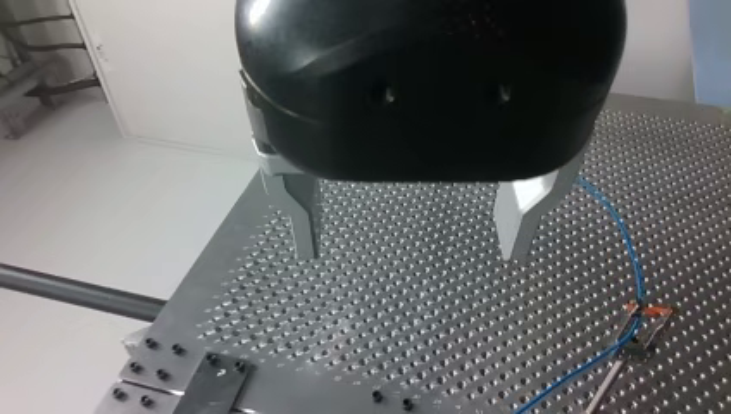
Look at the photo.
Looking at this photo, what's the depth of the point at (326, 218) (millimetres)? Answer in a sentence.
The point at (326, 218) sits 689mm from the camera.
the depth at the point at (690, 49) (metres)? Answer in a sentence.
The range from the camera to the point at (690, 49) is 1.179m.
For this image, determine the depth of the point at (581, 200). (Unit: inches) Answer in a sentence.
From the viewpoint of this photo, the point at (581, 200) is 28.2in away.
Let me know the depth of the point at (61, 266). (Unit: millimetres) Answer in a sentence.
In this image, the depth of the point at (61, 266) is roughly 1536mm.
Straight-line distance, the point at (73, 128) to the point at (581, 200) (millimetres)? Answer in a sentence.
A string stretched from the point at (73, 128) to the point at (581, 200) would measure 2000mm.
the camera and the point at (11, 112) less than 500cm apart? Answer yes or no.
yes
